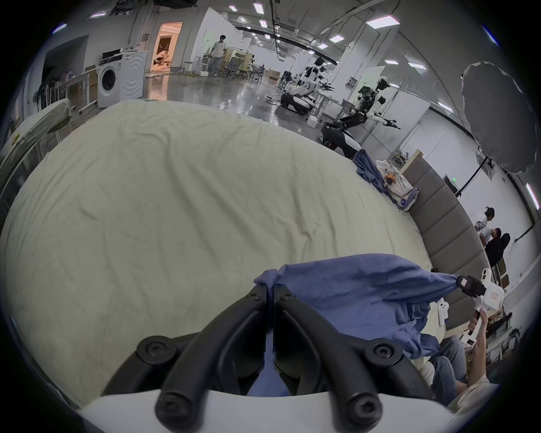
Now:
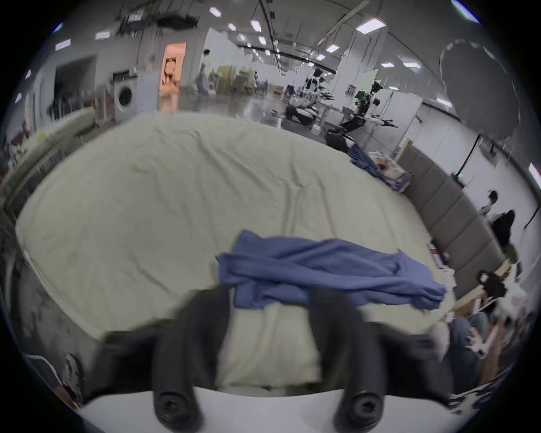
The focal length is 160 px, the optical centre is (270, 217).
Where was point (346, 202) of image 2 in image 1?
[357, 245]
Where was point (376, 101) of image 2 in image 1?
[381, 100]
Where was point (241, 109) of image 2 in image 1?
[235, 94]
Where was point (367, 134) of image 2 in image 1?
[366, 131]
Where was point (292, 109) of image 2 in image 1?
[288, 97]
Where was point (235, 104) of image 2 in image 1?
[228, 88]
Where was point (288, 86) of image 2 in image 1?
[285, 72]
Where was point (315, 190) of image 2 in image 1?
[324, 235]
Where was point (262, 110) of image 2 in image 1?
[256, 95]
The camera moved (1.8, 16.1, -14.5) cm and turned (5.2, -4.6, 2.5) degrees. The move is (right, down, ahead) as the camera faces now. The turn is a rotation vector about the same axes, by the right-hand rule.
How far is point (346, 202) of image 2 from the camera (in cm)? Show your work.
Same point in image 1: (357, 245)
Lens distortion: too large to triangulate
Depth by eye ≈ 52.8 cm
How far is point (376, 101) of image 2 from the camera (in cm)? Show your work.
Same point in image 1: (381, 100)
Lens distortion: too large to triangulate
Depth by eye ≈ 166.0 cm
